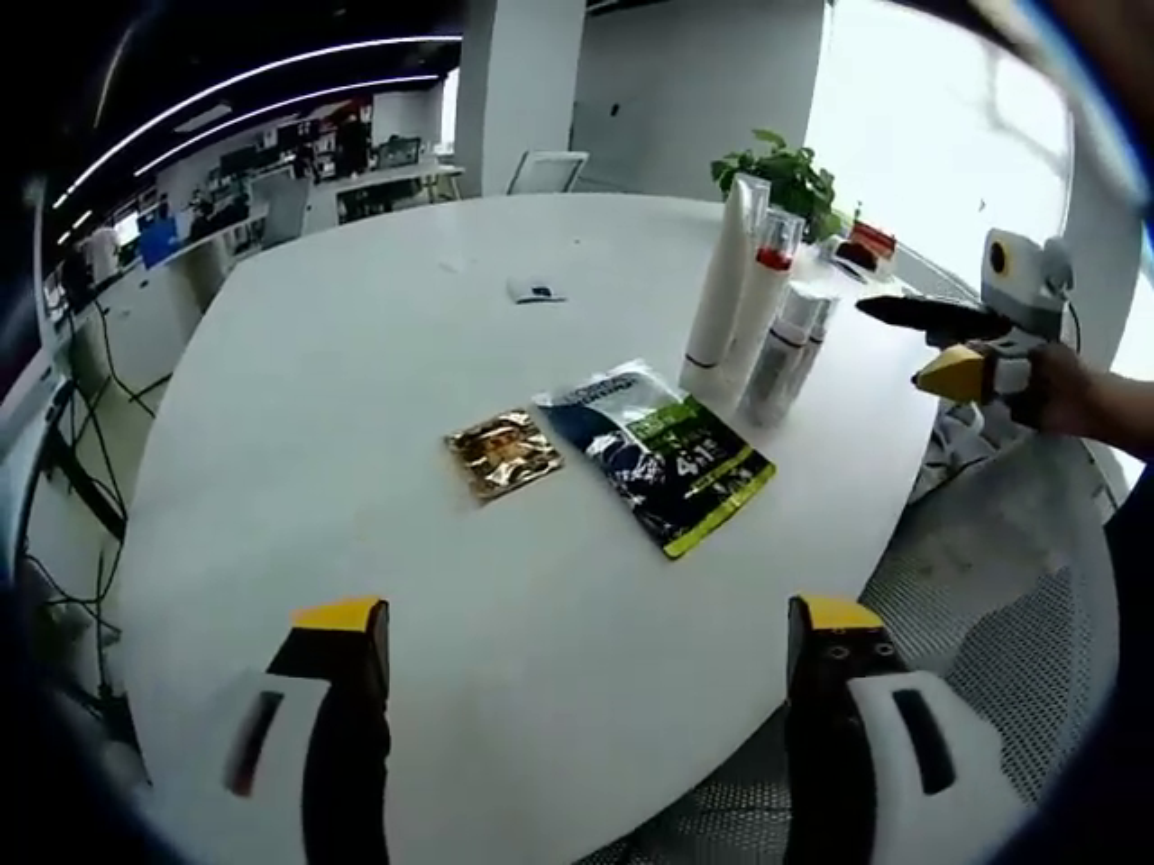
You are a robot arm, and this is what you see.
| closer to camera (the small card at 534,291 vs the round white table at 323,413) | round white table |
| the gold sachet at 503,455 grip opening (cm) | 6.1 |
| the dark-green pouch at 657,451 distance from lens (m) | 0.264 |
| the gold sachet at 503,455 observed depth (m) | 0.252 |
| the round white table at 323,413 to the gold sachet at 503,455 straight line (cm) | 16.5 |
